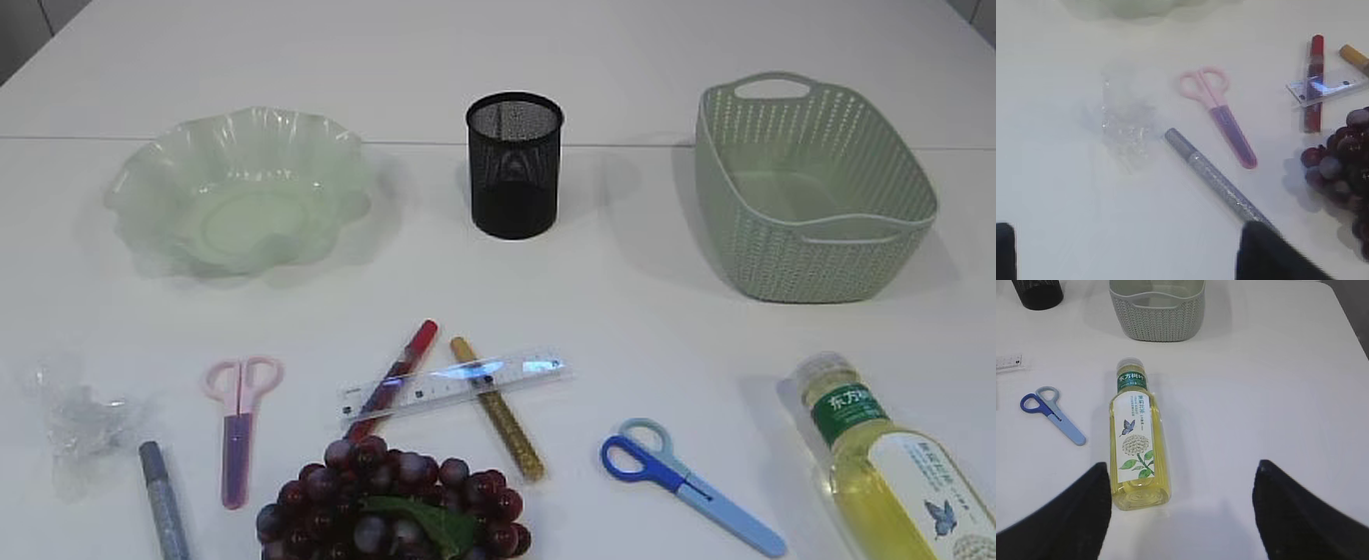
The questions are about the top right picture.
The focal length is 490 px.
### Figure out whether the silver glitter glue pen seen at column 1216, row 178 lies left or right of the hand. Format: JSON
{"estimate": "right"}

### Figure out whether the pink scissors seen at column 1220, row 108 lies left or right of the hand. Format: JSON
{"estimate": "right"}

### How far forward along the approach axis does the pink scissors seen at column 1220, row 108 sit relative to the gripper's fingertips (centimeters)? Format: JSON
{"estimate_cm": 33.5}

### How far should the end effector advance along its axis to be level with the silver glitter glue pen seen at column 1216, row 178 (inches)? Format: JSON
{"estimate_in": 10.3}

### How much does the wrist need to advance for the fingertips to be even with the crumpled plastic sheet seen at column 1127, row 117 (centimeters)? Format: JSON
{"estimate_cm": 33.0}

